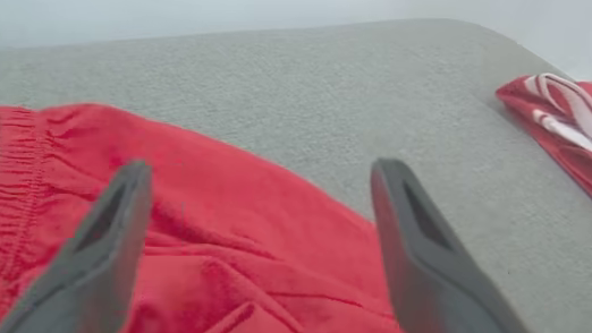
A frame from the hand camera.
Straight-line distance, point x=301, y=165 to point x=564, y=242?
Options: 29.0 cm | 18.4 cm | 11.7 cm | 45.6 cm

18.4 cm

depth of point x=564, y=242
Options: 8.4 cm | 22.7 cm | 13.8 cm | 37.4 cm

37.4 cm

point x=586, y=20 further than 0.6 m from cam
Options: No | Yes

Yes

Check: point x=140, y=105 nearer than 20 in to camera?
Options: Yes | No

Yes

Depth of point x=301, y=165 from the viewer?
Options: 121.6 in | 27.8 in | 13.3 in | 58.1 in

13.3 in

